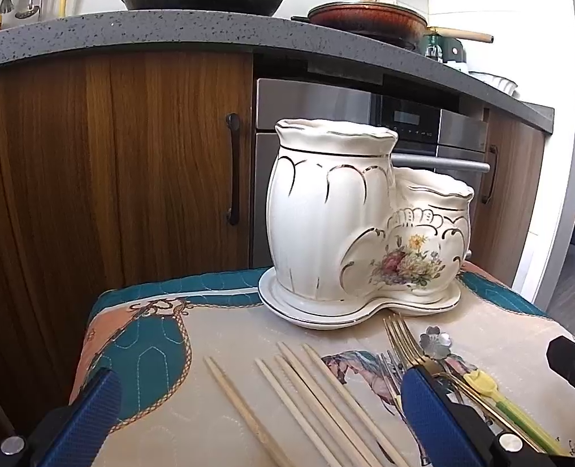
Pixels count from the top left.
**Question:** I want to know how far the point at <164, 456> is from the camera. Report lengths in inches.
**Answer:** 5.7 in

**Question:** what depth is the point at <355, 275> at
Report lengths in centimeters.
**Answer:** 23.7 cm

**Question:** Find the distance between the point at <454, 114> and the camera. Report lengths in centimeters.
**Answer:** 65.0 cm

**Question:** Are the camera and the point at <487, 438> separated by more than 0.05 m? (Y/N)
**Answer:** Y

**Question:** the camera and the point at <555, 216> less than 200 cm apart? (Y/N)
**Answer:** Y

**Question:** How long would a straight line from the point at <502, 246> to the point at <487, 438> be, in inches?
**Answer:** 42.9 in

